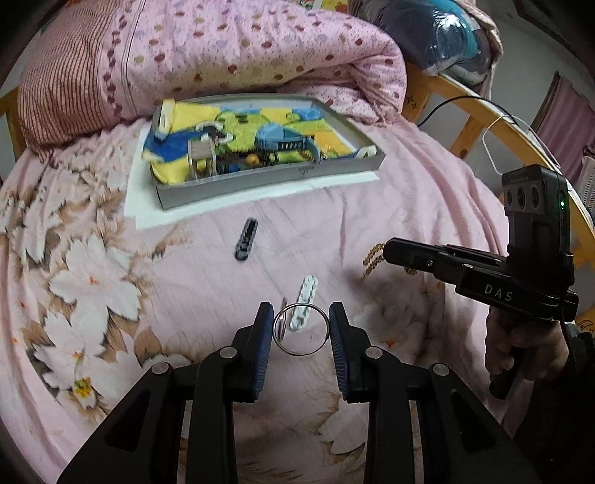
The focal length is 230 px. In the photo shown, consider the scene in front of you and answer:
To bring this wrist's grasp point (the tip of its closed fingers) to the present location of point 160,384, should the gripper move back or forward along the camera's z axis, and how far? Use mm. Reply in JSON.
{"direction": "back", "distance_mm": 74}

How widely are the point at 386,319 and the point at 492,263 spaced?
119 millimetres

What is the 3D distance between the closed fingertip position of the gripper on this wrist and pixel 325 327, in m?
0.073

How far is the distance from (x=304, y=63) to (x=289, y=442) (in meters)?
0.547

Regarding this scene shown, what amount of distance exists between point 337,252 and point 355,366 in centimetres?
17.7

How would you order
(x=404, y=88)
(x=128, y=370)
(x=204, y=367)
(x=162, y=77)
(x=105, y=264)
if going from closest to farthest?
1. (x=204, y=367)
2. (x=128, y=370)
3. (x=105, y=264)
4. (x=162, y=77)
5. (x=404, y=88)

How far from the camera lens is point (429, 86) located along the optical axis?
17.31 inches

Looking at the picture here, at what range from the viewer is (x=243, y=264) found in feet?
0.691

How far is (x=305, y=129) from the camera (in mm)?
394

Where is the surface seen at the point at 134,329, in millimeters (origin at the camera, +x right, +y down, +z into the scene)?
(-135, 64, 144)

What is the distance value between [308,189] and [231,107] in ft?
0.860

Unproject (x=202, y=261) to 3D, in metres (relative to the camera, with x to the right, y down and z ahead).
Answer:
(-0.089, 0.010, 0.199)

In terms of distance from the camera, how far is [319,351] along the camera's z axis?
177 millimetres

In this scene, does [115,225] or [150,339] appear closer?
[150,339]

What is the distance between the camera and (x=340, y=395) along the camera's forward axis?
0.156 meters

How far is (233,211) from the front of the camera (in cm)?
24.7

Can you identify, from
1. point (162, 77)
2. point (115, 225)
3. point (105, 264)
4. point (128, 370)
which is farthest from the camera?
point (162, 77)

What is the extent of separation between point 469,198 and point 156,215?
0.543m

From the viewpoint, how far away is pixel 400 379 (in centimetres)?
6.2

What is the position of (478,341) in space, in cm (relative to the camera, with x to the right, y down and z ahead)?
(22.2, 11.2, 20.1)

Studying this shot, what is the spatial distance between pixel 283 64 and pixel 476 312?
1.691 feet

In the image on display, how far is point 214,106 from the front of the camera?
0.355 metres

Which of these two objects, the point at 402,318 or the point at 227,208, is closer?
the point at 402,318

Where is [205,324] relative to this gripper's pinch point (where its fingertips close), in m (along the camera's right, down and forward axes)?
(-0.075, 0.024, 0.036)

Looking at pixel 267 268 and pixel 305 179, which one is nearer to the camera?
pixel 267 268

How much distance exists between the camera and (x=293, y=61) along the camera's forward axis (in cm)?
32.3

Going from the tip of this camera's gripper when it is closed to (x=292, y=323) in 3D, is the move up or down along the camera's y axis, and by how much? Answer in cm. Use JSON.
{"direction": "down", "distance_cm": 2.6}
